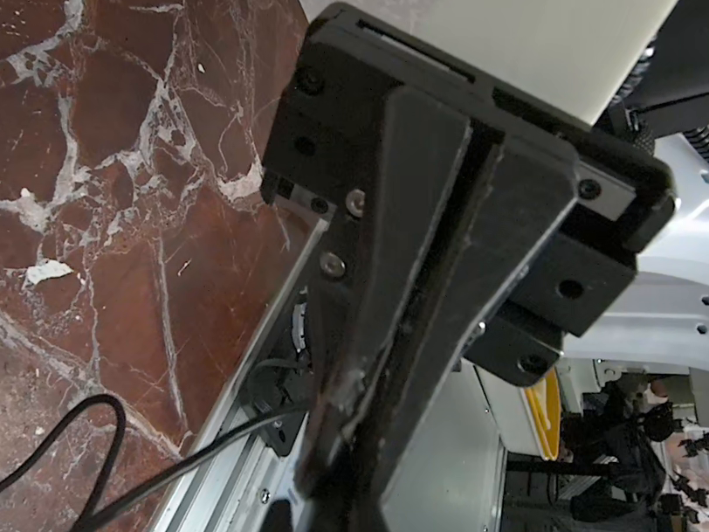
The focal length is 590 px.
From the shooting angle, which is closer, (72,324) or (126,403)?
(72,324)

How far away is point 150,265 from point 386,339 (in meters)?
0.308

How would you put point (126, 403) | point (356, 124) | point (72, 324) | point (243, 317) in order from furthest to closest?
point (243, 317), point (126, 403), point (72, 324), point (356, 124)

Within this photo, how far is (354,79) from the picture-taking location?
140 millimetres

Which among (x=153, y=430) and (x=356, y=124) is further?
(x=153, y=430)

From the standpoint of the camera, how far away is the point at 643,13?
0.120 m

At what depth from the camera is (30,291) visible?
1.006 feet

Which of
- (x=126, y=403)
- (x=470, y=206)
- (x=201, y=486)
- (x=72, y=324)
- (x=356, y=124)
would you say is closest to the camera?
(x=470, y=206)

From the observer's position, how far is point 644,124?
0.217 metres

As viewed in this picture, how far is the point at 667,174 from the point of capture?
0.490ft

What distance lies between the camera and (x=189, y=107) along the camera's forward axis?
1.412ft

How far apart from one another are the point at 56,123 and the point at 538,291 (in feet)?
0.954

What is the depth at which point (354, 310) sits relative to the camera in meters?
0.111

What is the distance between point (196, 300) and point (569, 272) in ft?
1.021

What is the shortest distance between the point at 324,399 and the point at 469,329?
30mm

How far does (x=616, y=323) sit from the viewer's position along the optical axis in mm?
412

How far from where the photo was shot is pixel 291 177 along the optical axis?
169 millimetres

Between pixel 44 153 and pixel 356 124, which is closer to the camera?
pixel 356 124

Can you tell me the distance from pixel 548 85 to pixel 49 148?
0.942ft

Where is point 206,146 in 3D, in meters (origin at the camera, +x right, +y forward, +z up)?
(-0.117, 0.444, 0.088)

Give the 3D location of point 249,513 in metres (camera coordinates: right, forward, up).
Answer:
(-0.079, 0.444, -0.165)

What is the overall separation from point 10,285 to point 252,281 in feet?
0.671

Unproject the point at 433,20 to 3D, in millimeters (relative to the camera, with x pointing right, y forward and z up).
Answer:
(19, 144, 58)
